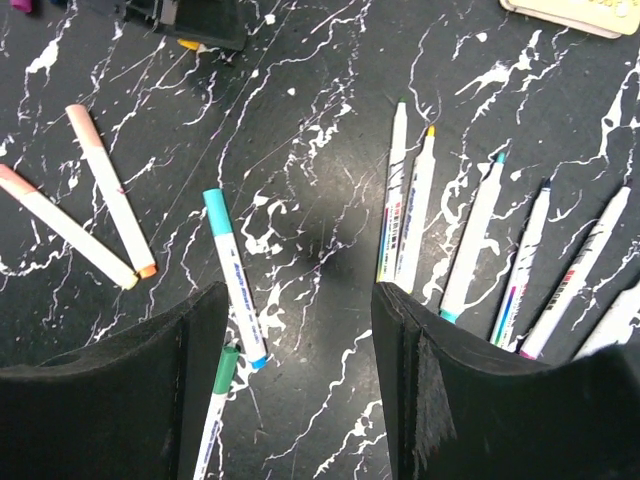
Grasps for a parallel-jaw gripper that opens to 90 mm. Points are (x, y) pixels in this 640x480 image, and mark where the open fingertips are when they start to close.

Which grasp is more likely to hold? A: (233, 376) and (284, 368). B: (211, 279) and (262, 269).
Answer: B

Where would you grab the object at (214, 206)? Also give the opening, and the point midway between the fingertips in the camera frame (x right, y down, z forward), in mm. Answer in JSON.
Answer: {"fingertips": [[195, 286], [279, 265]], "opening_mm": 59, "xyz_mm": [-56, 22, 264]}

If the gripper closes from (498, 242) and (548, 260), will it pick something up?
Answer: Yes

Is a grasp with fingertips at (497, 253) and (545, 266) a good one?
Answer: Yes

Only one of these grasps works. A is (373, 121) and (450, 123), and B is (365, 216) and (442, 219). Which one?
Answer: B

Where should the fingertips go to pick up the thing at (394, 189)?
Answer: [[368, 189], [444, 197]]

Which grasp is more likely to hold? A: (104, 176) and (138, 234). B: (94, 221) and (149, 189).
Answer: B

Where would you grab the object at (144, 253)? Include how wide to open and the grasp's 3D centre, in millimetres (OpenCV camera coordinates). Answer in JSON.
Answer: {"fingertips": [[92, 194], [131, 174]], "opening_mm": 31, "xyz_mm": [-141, -40, 264]}

